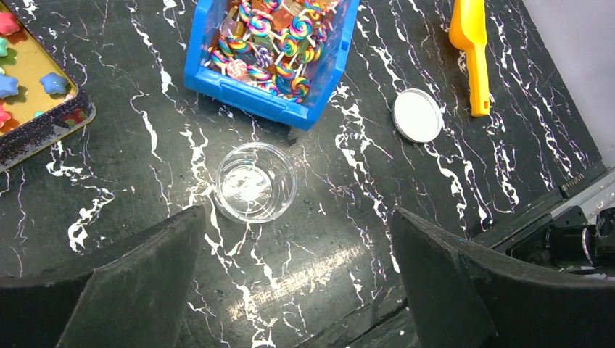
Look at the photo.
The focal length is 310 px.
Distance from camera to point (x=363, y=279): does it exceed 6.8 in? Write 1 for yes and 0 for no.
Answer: 1
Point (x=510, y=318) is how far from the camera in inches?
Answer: 2.6
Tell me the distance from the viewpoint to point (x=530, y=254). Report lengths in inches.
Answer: 19.4
